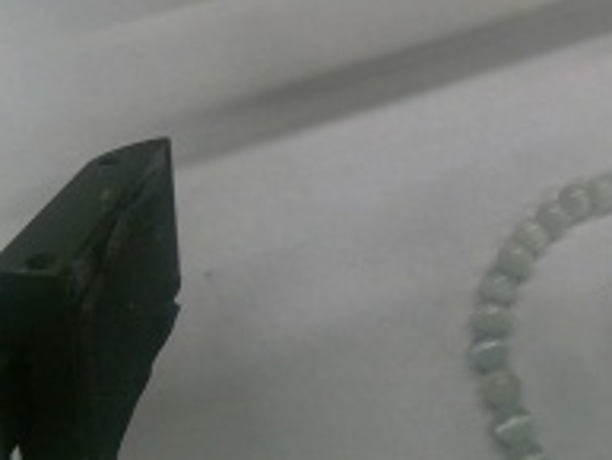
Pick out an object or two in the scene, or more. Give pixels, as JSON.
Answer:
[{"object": "bracelet", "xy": [543, 398]}]

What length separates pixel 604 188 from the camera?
125 mm

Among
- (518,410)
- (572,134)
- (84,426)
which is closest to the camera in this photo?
(84,426)

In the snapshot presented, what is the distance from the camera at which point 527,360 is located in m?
0.113

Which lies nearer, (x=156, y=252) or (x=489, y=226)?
(x=156, y=252)

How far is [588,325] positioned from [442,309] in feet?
0.080

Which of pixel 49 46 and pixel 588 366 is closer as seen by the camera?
pixel 588 366

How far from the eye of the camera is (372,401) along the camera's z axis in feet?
0.364

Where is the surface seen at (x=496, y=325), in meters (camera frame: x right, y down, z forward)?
(0.032, 0.016, 0.115)

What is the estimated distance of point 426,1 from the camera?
0.145 metres

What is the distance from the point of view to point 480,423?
4.29 inches

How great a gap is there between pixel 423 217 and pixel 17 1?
99mm

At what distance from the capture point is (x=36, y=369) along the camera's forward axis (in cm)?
6.9

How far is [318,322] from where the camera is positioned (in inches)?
4.59

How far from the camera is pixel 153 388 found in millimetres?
113

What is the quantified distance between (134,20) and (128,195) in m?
0.076

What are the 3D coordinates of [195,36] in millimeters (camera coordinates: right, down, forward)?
(-23, -41, 142)

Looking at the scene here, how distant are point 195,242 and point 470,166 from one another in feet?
0.173
